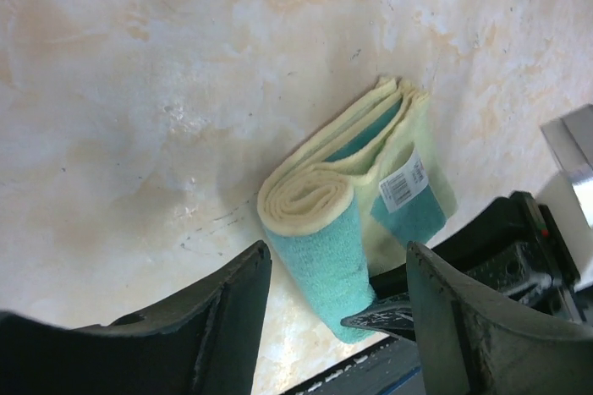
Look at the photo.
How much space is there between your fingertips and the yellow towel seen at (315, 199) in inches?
1.4 in.
